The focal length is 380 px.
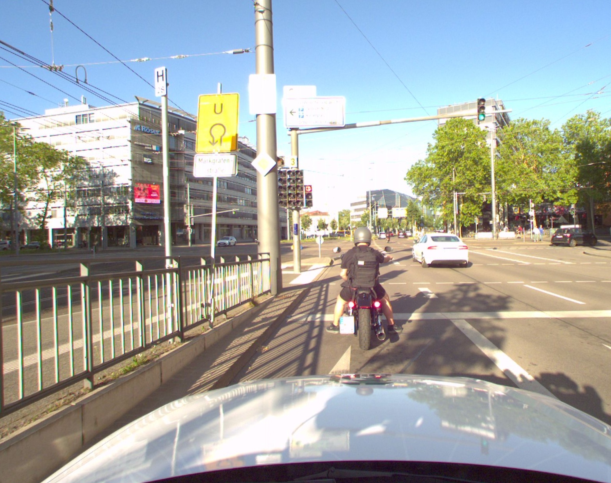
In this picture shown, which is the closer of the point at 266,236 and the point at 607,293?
the point at 607,293

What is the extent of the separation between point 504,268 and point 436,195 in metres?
54.7

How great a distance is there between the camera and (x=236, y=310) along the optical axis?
21.3 feet

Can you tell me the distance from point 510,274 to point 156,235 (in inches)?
2984

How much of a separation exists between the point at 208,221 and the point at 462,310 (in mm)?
79064

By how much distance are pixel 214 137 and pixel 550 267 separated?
14.0 meters

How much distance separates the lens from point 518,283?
10070mm

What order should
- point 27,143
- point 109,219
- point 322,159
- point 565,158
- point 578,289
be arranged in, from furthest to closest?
point 109,219 > point 27,143 > point 565,158 > point 322,159 > point 578,289

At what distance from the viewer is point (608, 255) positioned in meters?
17.7

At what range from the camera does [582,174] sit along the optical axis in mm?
42526

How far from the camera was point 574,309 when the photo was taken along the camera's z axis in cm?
661

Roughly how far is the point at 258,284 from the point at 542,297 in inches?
246

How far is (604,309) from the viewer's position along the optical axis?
643 cm

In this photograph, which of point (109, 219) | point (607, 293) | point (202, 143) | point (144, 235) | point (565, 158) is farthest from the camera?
point (144, 235)

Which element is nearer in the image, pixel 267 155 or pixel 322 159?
pixel 267 155

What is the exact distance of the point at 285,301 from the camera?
7.96 m

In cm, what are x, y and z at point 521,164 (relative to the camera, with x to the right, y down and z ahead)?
(3454, -1203, 5608)

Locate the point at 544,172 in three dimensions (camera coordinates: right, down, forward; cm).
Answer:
(3836, -1092, 5590)

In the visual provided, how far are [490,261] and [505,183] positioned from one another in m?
46.0

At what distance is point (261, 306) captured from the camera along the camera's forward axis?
740cm

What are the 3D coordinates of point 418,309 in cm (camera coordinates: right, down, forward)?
(222, 130, 718)

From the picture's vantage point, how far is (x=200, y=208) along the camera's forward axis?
80308mm

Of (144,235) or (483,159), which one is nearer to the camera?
(483,159)
